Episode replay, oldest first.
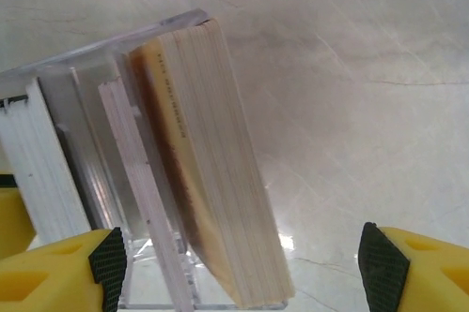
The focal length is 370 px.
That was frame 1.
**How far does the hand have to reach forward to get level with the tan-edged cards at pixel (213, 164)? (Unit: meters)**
0.015

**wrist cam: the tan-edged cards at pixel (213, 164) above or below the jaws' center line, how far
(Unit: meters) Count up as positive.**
+0.015

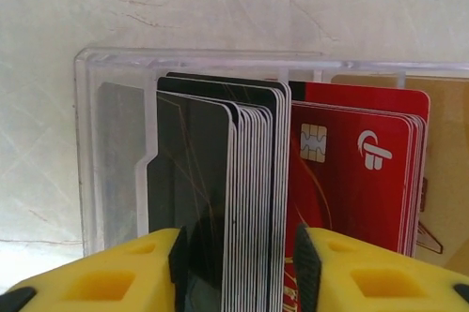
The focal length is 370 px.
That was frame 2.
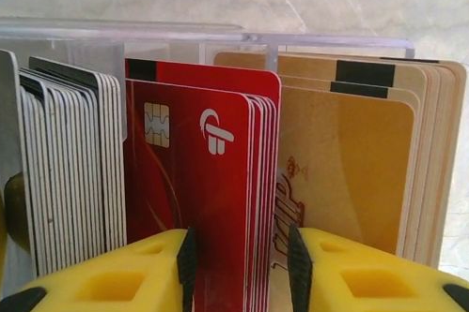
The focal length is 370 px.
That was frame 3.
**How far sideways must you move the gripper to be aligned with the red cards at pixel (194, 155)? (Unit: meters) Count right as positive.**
-0.011

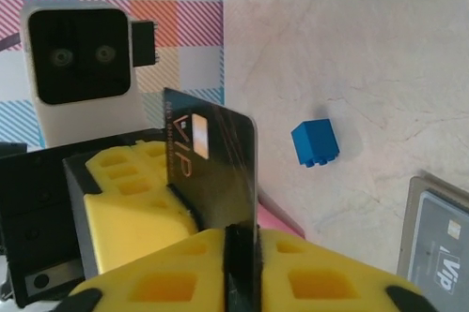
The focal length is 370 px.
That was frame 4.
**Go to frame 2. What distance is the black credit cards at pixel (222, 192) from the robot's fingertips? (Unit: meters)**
0.018

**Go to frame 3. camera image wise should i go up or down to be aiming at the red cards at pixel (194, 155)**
up

